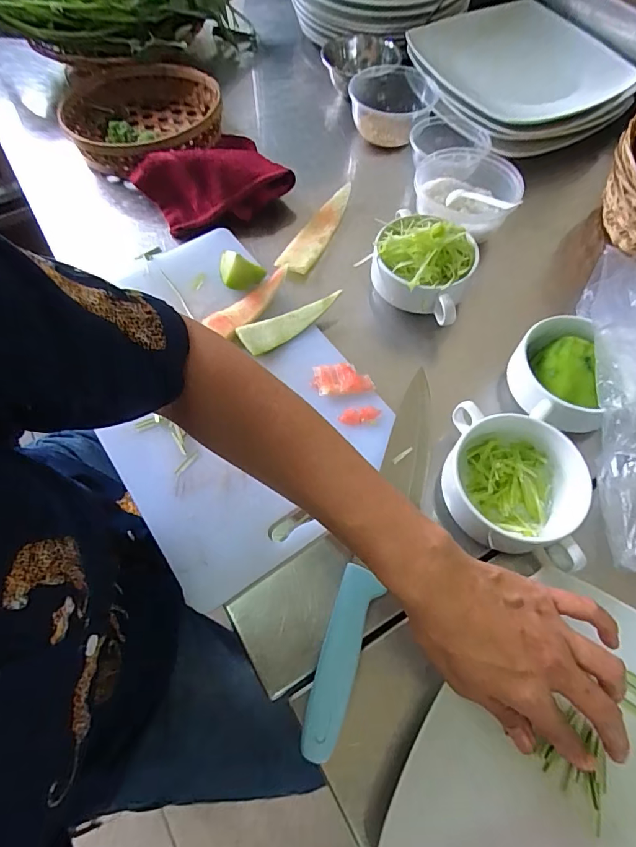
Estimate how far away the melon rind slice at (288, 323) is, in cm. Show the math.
Endpoints: (235, 332), (342, 292)
True span: about 11.4 cm
Apparent span = sqrt((342 - 235)^2 + (332 - 292)^2) = 114 px
Focal length: about 460 px
Depth = focal length * true span / apparent span = 460 * 11.4 / 114 = 46.0 cm
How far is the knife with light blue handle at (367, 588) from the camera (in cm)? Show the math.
Endpoints: (429, 397), (305, 759)
True span: about 31.0 cm
Apparent span = sqrt((429 - 305)^2 + (759 - 397)^2) = 383 px
Depth = focal length * true span / apparent span = 460 * 31.0 / 383 = 37.2 cm
